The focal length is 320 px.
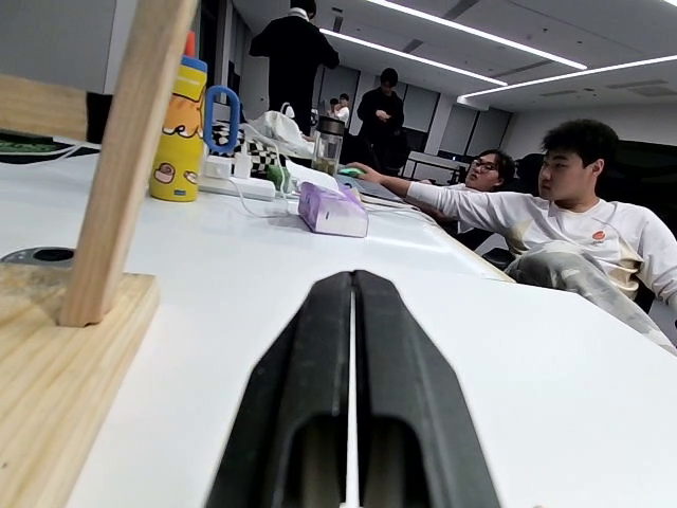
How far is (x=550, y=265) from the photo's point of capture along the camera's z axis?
0.648 meters

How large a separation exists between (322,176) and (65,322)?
1.506 feet

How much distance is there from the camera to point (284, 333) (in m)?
0.076

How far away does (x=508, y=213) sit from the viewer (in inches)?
46.15

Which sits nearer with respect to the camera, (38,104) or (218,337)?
(38,104)

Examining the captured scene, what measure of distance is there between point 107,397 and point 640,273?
49.60 inches

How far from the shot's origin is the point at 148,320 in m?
0.210

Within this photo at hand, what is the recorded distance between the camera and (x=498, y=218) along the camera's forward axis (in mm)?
1197

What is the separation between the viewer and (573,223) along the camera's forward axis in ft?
3.324

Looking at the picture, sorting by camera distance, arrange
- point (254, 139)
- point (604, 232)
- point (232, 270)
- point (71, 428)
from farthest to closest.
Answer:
point (604, 232) → point (254, 139) → point (232, 270) → point (71, 428)

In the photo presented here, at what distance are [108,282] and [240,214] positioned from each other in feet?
1.228

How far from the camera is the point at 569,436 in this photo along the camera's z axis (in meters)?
0.203

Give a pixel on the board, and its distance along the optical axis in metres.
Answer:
[53, 370], 0.139 metres

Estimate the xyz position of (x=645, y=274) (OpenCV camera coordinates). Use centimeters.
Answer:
(87.8, 2.0, 93.3)

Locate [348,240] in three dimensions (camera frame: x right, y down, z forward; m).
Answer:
(0.006, -0.044, 0.520)

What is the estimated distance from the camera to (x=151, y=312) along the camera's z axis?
8.45 inches

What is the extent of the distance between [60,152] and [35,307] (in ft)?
2.221

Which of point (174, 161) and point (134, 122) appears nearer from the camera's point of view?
point (134, 122)
